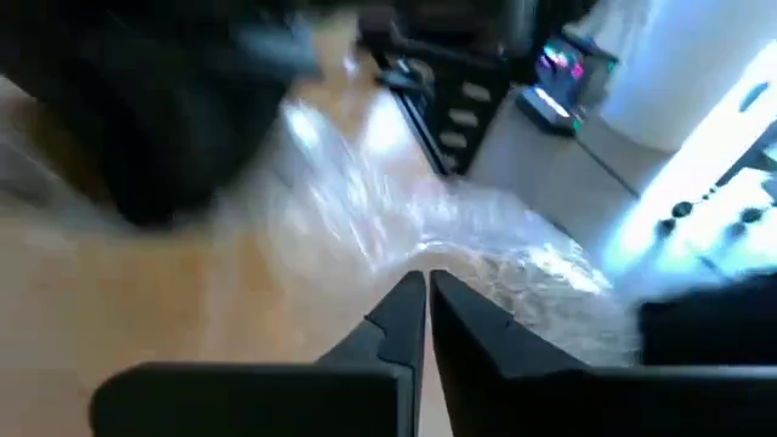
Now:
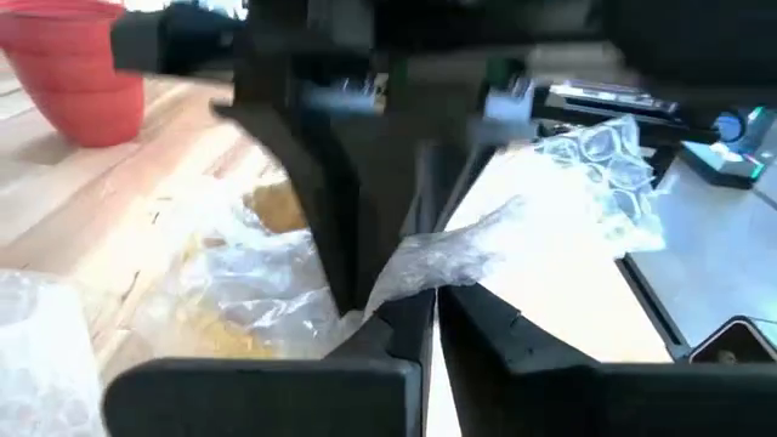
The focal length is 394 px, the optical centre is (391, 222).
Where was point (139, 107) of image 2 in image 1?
out of view
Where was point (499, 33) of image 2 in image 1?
out of view
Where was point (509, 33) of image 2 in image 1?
out of view
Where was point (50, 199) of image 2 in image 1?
out of view
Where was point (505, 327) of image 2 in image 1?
on the gripper
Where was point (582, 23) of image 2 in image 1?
out of view
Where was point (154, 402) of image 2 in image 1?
on the gripper
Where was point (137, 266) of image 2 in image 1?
out of view
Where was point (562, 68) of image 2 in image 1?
out of view
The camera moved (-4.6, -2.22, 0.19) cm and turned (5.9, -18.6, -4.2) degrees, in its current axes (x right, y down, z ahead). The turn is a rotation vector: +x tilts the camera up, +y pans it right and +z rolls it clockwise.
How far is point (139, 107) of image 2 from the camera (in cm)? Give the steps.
Same point in image 1: out of view, so can't triangulate
Depth ≈ 33.7 cm
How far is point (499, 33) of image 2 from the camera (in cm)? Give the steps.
Same point in image 1: out of view, so can't triangulate
Depth ≈ 8.8 cm
